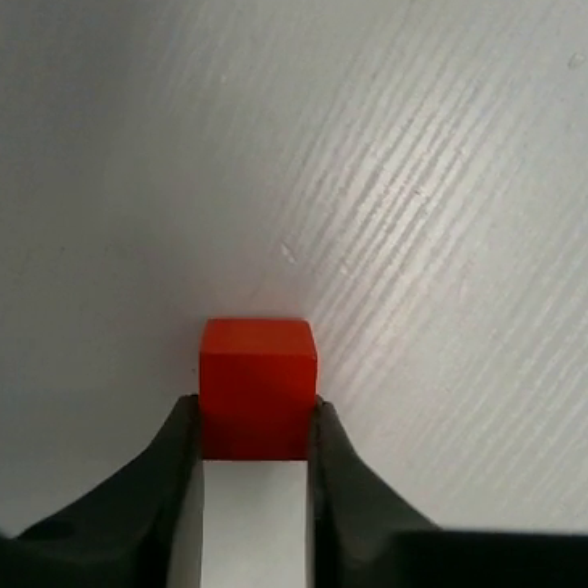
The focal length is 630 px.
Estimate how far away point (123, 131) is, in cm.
13.8
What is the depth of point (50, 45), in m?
0.13
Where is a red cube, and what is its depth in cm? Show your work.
Location: (258, 361)
Edges: (258, 319), (258, 459)
Size in pixels = 459 − 319 = 140 px
Physical size ≈ 3.2 cm
Depth = focal length × physical size ÷ size in pixels = 630 × 3.2 ÷ 140 = 14.4 cm
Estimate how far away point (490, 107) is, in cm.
14.4
